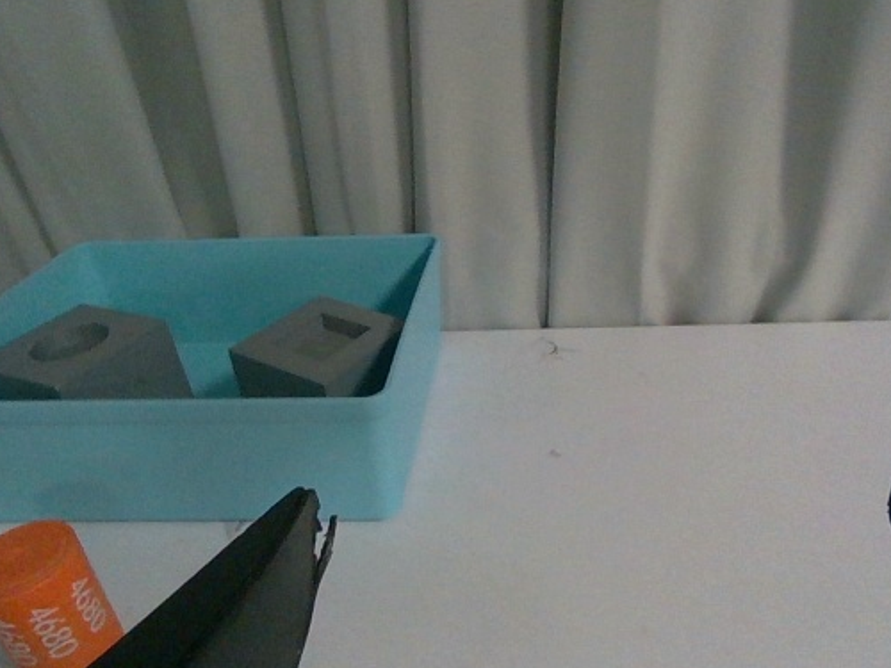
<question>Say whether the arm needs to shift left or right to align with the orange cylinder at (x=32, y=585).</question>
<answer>Left for the orange cylinder at (x=32, y=585).</answer>
